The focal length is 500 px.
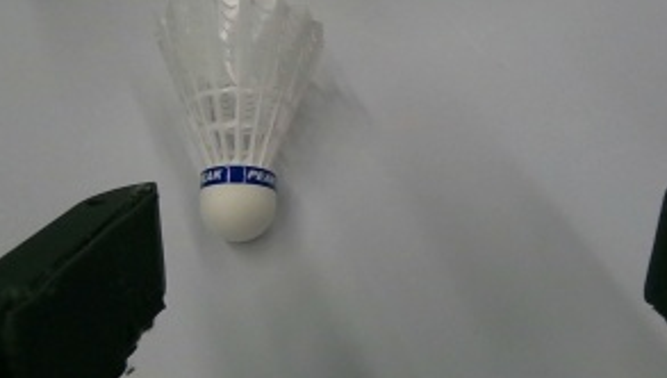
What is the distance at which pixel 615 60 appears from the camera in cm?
22.1

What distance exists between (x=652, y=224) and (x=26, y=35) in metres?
0.284

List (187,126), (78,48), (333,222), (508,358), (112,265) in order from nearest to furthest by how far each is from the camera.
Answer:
1. (112,265)
2. (508,358)
3. (333,222)
4. (187,126)
5. (78,48)

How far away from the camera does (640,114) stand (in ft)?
0.669

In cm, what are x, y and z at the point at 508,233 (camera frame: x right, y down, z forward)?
(6.4, 1.6, 17.8)

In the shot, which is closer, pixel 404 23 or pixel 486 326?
pixel 486 326

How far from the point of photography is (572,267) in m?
0.171

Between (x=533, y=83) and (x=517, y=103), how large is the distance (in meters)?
0.015

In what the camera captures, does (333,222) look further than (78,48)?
No

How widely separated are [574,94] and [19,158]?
23.3 centimetres

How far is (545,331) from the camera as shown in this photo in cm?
16.1

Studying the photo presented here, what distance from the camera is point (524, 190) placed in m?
0.187

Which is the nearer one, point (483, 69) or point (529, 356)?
point (529, 356)

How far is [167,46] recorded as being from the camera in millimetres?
170

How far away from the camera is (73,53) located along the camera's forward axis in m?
0.229

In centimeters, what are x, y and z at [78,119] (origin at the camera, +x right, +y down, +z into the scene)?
(-10.7, -2.9, 21.0)

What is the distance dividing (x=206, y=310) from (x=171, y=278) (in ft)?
0.056

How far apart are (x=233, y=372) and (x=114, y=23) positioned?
176 mm

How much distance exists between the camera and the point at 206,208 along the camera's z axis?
165mm

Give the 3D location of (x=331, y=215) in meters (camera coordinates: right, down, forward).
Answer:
(-0.001, 0.009, 0.184)

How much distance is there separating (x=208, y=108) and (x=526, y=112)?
131 millimetres

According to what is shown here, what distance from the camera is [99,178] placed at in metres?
0.195

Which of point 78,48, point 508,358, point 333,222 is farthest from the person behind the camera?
point 78,48
